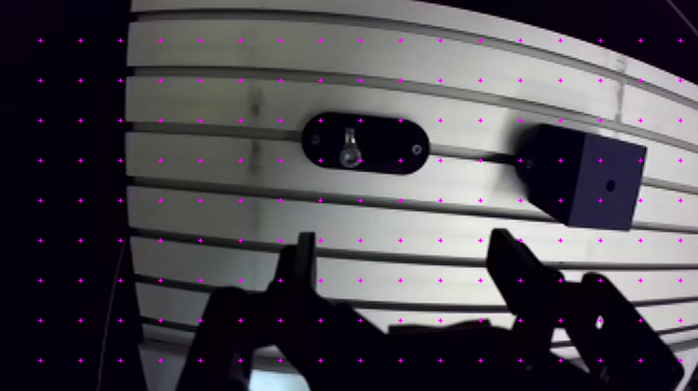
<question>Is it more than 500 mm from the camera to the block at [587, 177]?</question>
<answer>No</answer>
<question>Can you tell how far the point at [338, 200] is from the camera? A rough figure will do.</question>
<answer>Approx. 345 mm</answer>
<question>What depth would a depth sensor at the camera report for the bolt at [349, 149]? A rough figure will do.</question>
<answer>Approx. 274 mm</answer>
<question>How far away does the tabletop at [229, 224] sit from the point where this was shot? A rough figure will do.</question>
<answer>Approx. 345 mm</answer>
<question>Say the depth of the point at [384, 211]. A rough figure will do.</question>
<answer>Approx. 343 mm</answer>
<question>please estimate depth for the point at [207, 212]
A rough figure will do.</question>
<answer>Approx. 342 mm</answer>
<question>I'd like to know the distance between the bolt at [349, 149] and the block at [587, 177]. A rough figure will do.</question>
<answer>Approx. 186 mm</answer>
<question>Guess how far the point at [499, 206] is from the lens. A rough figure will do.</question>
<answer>Approx. 342 mm</answer>
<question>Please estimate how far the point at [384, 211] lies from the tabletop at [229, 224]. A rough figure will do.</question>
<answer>Approx. 137 mm</answer>
